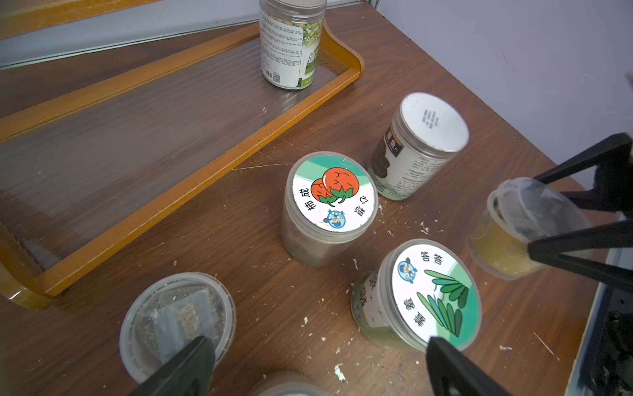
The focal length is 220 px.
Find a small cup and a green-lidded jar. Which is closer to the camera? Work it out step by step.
Small cup: at (330, 200), depth ≈ 19.1 cm
Green-lidded jar: at (416, 301), depth ≈ 17.1 cm
Compare the depths: 17.1 < 19.1
Answer: green-lidded jar
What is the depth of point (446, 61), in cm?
54.6
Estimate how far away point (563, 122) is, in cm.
44.4
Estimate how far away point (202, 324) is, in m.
0.156
